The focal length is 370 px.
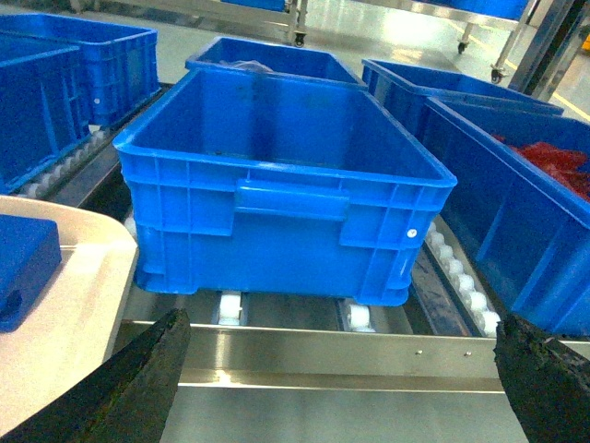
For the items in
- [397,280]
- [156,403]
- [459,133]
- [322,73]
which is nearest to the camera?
[156,403]

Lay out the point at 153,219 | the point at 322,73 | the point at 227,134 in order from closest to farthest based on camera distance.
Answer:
the point at 153,219, the point at 227,134, the point at 322,73

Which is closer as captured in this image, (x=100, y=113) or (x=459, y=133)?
(x=459, y=133)

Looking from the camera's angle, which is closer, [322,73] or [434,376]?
[434,376]

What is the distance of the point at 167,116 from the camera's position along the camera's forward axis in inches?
17.57

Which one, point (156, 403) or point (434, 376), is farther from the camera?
point (434, 376)

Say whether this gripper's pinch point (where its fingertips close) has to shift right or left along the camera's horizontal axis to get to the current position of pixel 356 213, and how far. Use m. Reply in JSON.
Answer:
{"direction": "right", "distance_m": 0.045}

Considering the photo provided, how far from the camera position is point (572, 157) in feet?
2.433

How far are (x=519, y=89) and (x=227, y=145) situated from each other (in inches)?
29.37

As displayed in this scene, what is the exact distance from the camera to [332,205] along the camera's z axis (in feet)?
1.109

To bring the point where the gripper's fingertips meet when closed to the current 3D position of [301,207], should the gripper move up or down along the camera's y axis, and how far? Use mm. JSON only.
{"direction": "up", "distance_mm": 43}

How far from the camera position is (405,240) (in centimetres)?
38.3

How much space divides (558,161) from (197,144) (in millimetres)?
700

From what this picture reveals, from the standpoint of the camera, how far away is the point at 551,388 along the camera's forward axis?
0.077 meters

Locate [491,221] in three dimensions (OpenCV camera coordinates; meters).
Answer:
(0.271, -0.010, 0.520)

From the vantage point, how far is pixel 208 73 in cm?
67.2

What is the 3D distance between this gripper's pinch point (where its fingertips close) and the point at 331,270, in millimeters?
301

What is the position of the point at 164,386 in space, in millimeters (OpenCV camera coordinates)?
(-32, 37, 86)

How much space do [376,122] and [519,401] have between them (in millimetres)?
591

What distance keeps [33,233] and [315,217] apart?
0.800 feet

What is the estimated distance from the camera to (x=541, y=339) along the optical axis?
86 millimetres

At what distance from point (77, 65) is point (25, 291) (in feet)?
1.838

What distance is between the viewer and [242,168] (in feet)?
1.063

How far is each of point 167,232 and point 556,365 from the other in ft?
1.101

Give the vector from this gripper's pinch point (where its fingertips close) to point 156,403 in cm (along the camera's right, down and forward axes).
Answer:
(-4.2, 1.7, -1.8)

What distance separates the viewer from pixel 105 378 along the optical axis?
0.072 meters

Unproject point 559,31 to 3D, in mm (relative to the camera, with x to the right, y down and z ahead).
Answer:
(619, -473, 879)
